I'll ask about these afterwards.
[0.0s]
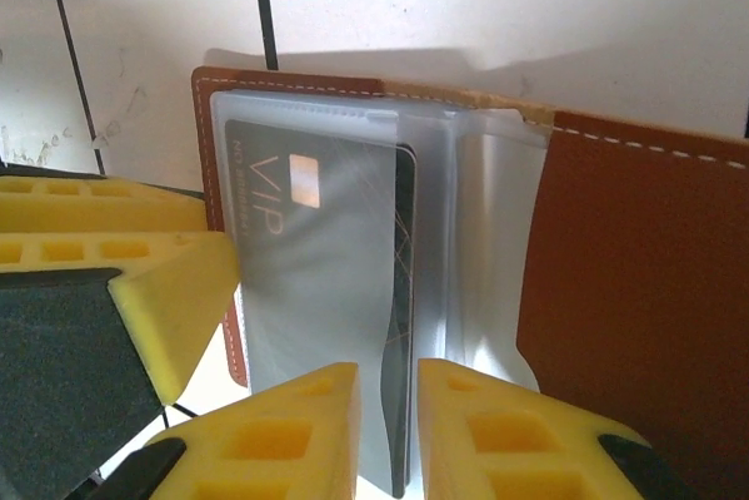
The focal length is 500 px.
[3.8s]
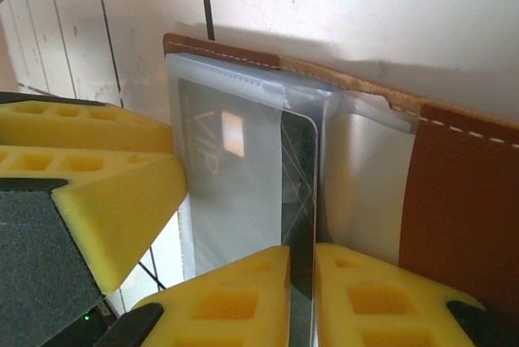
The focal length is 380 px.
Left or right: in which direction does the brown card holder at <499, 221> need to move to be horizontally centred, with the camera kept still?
Left.
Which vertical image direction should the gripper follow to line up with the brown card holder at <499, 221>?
Up.
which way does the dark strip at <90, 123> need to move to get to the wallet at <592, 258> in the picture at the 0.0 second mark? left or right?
Right.
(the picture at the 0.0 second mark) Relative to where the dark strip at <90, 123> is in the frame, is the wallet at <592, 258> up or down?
Down.
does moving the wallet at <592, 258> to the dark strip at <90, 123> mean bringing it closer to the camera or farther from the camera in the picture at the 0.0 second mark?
Farther.
